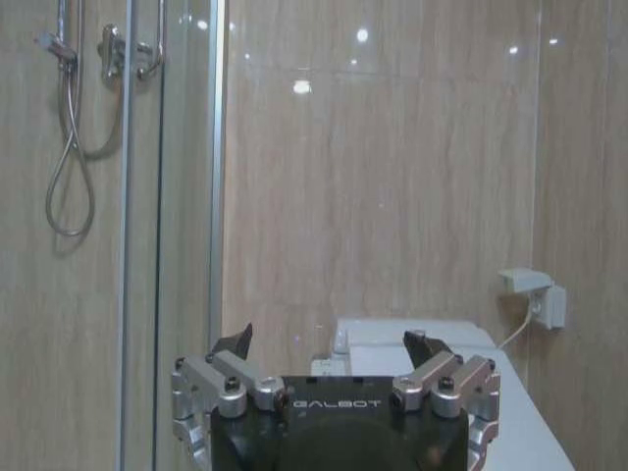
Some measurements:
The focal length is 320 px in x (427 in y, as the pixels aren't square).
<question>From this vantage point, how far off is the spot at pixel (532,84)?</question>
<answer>~1069 mm</answer>
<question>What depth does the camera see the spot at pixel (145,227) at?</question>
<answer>~633 mm</answer>
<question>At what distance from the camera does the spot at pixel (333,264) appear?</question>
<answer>~1027 mm</answer>
